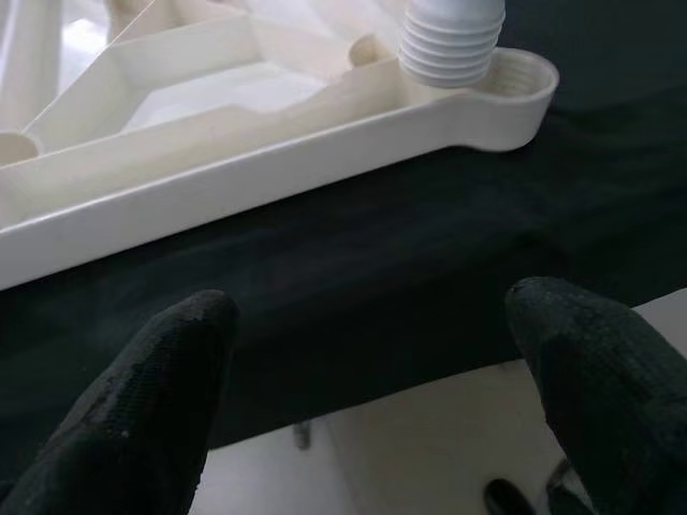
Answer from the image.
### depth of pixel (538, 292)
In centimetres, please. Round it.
Roughly 9 cm from the viewpoint.

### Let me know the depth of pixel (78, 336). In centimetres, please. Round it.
Somewhere near 21 cm.

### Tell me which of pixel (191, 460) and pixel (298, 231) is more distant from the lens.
That would be pixel (298, 231).

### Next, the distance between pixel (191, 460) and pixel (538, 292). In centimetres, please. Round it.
About 7 cm apart.

